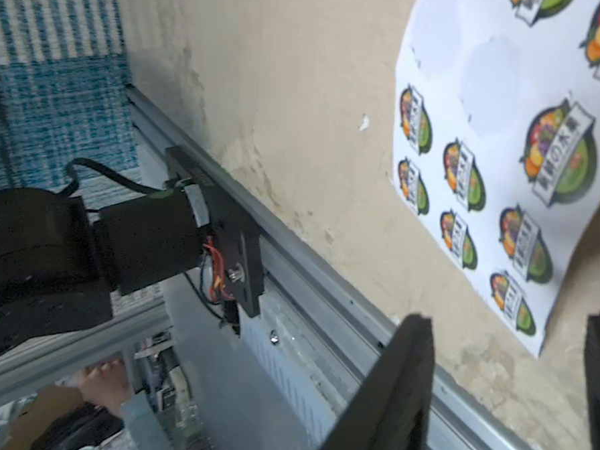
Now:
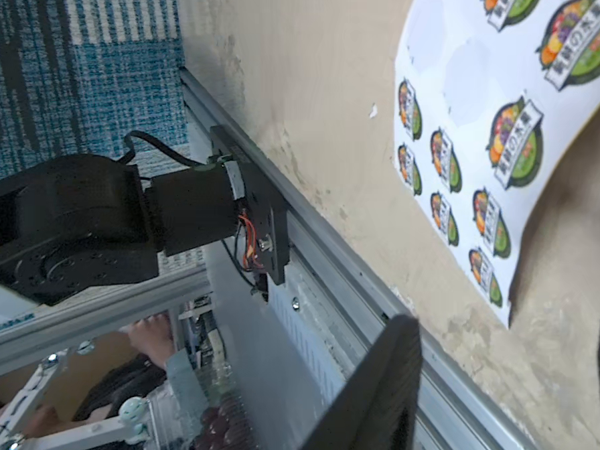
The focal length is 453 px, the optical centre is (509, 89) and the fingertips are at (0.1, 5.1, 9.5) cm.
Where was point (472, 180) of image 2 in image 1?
[499, 197]
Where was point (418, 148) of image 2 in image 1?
[425, 162]
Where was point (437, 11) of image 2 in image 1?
[449, 7]
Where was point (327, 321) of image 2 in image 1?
[313, 355]
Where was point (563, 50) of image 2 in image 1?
out of view
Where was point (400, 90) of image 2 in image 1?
[403, 98]
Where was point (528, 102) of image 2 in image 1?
[575, 105]
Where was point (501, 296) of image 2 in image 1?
[535, 325]
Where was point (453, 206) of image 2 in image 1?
[471, 226]
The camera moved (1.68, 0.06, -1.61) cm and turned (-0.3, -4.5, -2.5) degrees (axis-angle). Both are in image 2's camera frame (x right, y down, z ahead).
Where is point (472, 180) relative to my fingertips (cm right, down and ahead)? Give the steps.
Match in image 1: (499, 197)
Lens distortion: small
Without the rotation = (499, 197) rotated by (0.3, 4.5, 2.5) degrees = (530, 195)
Parallax in x = 530 - 472 = 58 px
Pixels from centre = 530 - 509 = 21 px
Depth = (focal length * move right - pixels from centre * move ahead) / parallax = (453 * 1.68 - 21 * (-1.61)) / 58 = (761.04 - (-33.81)) / 58 = 794.85 / 58 = 13.7 cm
Right of the camera ~ -1.1 cm
Down from the camera ~ 2.6 cm
Offset = (right, down, depth) - fingertips = (-1.1, 2.6, 13.7) - (0.1, 5.1, 9.5) = (-1.2, -2.5, 4.2) cm
Between the fingers? no
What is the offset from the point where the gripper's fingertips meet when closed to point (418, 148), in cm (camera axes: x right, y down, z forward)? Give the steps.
Match in image 1: (425, 162)
Lens distortion: small
Without the rotation = (425, 162) rotated by (0.3, 4.5, 2.5) degrees = (458, 156)
Parallax in x = 458 - 418 = 40 px
Pixels from centre = 458 - 509 = -51 px
Depth = (focal length * move right - pixels from centre * move ahead) / parallax = (453 * 1.68 - (-51) * (-1.61)) / 40 = (761.04 - 82.11) / 40 = 678.93 / 40 = 17.0 cm
Right of the camera = (x - centre x) * depth / focal length = (418 - 509) * 17.0 / 453 = -3.4 cm
Down from the camera = (y - centre y) * depth / focal length = (148 - 89) * 17.0 / 453 = 2.2 cm
Offset = (right, down, depth) - fingertips = (-3.4, 2.2, 17.0) - (0.1, 5.1, 9.5) = (-3.5, -2.9, 7.5) cm
Between the fingers? no
